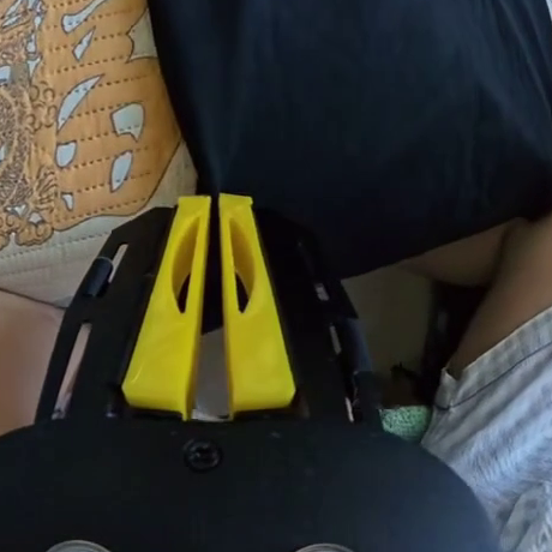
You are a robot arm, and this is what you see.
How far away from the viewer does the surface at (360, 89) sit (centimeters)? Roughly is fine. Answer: 22 centimeters
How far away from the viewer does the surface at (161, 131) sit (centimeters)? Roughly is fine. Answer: 18 centimeters
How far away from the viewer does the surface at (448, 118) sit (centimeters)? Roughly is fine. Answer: 27 centimeters
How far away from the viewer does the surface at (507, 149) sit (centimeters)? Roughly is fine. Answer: 32 centimeters
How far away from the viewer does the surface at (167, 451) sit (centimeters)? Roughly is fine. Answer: 5 centimeters
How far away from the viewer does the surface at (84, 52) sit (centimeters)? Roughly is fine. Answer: 15 centimeters
